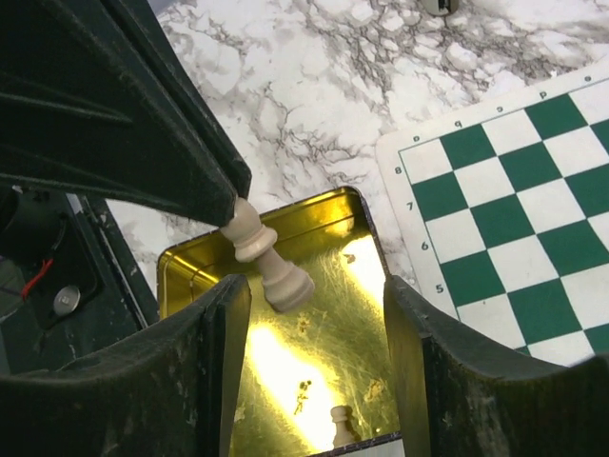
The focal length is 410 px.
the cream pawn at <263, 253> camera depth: 13.1 centimeters
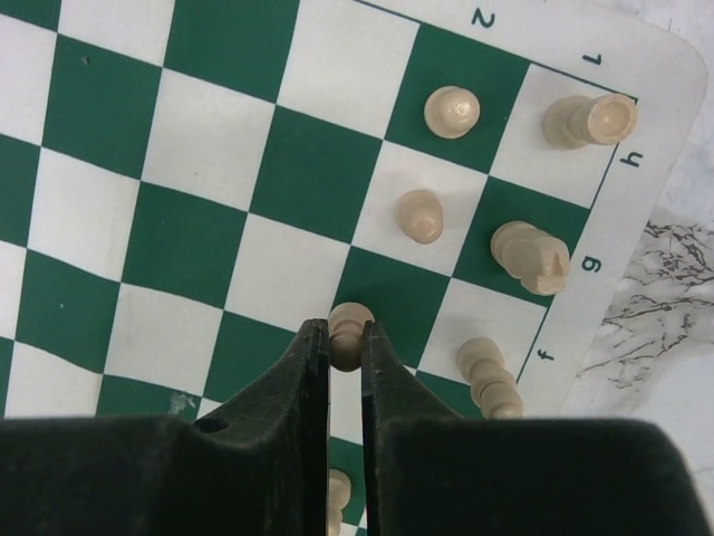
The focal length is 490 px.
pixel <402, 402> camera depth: 8.4 centimeters
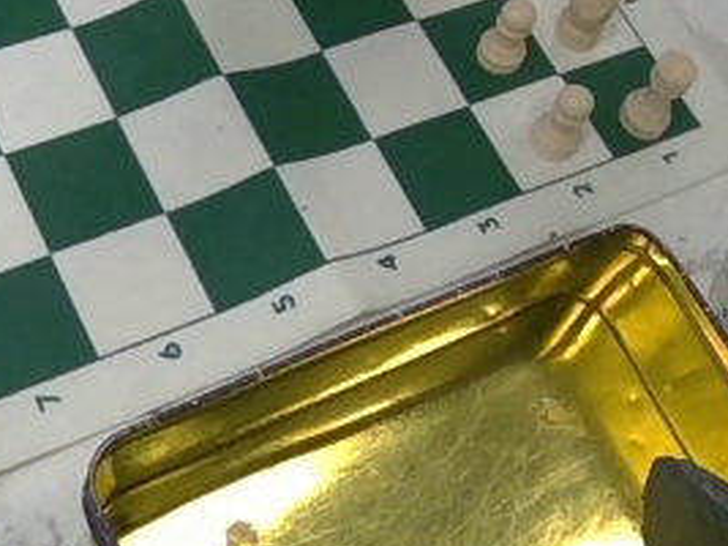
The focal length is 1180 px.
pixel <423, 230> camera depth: 37.7 centimeters
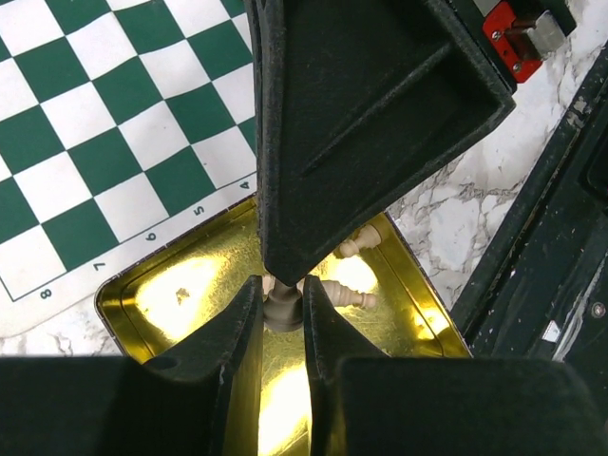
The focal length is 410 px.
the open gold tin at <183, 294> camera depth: 27.4 centimeters
